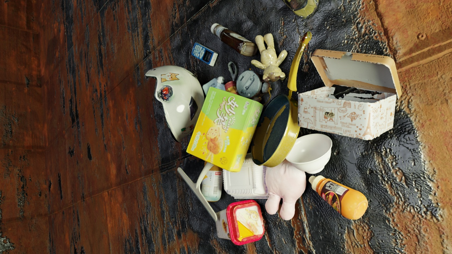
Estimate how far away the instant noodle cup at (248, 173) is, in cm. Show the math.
Endpoints: (222, 176), (265, 176)
Actual size ≈ 12.7 cm
Apparent size = 265 - 222 = 43 px
Focal length ≈ 320 px
Depth = focal length * actual size / apparent size = 320 * 12.7 / 43 = 94.5 cm
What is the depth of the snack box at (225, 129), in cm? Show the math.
Endpoints: (238, 94), (212, 164)
Actual size ≈ 21.3 cm
Apparent size = sqrt((238 - 212)^2 + (164 - 94)^2) = 75 px
Depth = focal length * actual size / apparent size = 320 * 21.3 / 75 = 90.9 cm
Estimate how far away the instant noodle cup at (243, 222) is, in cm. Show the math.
Endpoints: (215, 222), (264, 222)
Actual size ≈ 14.2 cm
Apparent size = 264 - 215 = 49 px
Depth = focal length * actual size / apparent size = 320 * 14.2 / 49 = 92.7 cm
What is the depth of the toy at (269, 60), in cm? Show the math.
Endpoints: (268, 33), (268, 81)
Actual size ≈ 13.8 cm
Apparent size = 81 - 33 = 48 px
Depth = focal length * actual size / apparent size = 320 * 13.8 / 48 = 92.0 cm
